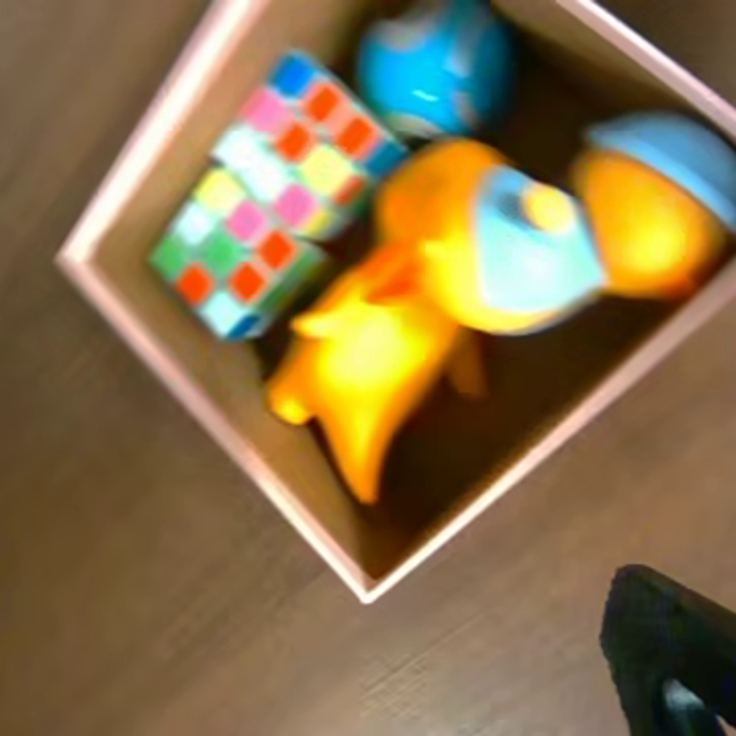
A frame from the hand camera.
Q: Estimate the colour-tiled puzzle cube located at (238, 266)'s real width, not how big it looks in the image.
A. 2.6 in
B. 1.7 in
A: A
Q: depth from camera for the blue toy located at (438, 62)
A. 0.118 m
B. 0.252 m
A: B
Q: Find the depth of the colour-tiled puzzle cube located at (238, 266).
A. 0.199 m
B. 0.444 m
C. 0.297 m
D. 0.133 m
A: C
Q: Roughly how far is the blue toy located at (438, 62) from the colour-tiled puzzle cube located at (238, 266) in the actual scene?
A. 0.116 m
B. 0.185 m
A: A
